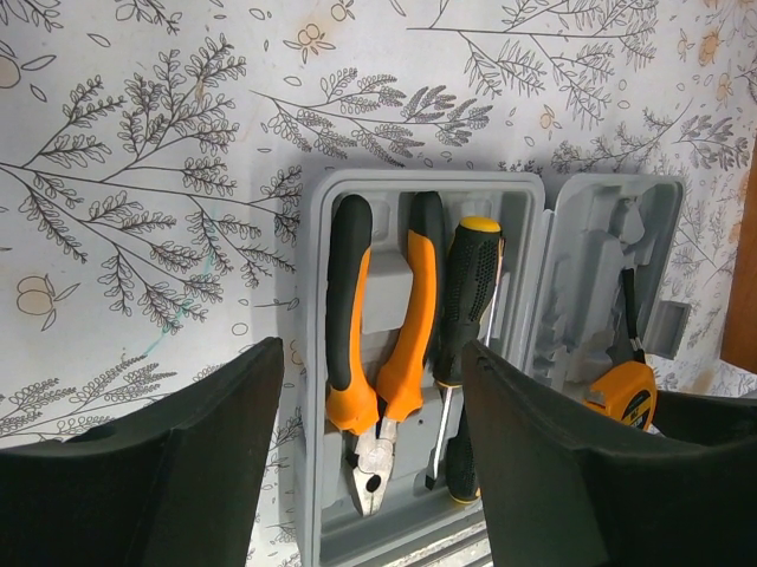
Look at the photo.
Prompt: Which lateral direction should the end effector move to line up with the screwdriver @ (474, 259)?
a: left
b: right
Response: b

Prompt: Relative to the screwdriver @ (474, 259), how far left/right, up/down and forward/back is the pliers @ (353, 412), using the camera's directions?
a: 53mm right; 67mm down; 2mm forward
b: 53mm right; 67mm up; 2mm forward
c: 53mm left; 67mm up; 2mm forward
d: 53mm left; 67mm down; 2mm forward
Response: d

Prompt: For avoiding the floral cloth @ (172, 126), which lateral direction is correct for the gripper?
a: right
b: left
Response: a

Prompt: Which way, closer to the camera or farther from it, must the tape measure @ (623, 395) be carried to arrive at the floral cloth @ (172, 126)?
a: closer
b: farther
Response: a

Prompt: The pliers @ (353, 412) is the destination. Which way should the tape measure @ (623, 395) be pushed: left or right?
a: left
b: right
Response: a

